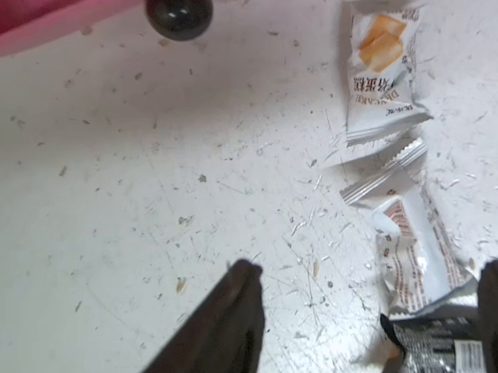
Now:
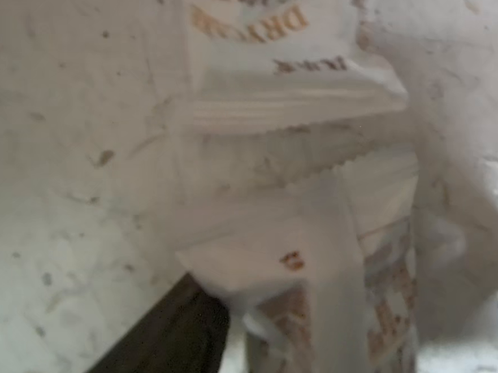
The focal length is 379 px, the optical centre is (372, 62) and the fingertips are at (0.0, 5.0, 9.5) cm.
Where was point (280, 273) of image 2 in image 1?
[388, 197]
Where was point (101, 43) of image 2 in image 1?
[310, 115]
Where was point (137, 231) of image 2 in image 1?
[327, 193]
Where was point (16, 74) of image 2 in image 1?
[277, 132]
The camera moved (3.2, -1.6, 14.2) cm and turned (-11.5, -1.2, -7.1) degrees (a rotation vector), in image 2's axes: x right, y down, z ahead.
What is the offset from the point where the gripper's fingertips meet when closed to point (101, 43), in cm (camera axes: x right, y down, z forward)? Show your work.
Match in image 1: (310, 115)
Lens distortion: small
Without the rotation = (310, 115) rotated by (11.5, 1.2, 7.1) degrees = (317, 31)
Disparity in x = 317 - 101 = 216 px
Pixels from centre = 317 - 372 = -55 px
Depth = (focal length · move right - pixels from centre · move ahead) / disparity = (379 · 3.2 - (-55) · 14.2) / 216 = (1212.8 - (-781)) / 216 = 1993.8 / 216 = 9.2 cm
Right of the camera = (x - centre x) · depth / focal length = (101 - 372) · 9.2 / 379 = -6.6 cm
Down from the camera = (y - centre y) · depth / focal length = (43 - 62) · 9.2 / 379 = -0.5 cm
From the fingertips = (right, down, depth) - fingertips = (-6.6, -0.5, 9.2) - (0.0, 5.0, 9.5) = (-6.6, -5.5, -0.3) cm
Is that point where the fingertips would close? no
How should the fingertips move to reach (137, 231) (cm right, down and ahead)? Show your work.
Match in image 1: (327, 193)
Lens distortion: small
Without the rotation = (327, 193) rotated by (11.5, 1.2, 7.1) degrees = (326, 107)
Disparity in x = 326 - 137 = 189 px
Pixels from centre = 326 - 372 = -46 px
Depth = (focal length · move right - pixels from centre · move ahead) / disparity = (379 · 3.2 - (-46) · 14.2) / 189 = (1212.8 - (-653.2)) / 189 = 1866 / 189 = 9.9 cm
Right of the camera ≈ -6.1 cm
Down from the camera ≈ 4.1 cm
From the fingertips = (right, down, depth) - fingertips = (-6.1, 4.1, 9.9) - (0.0, 5.0, 9.5) = (-6.1, -0.9, 0.4) cm
Is that point where the fingertips would close? no
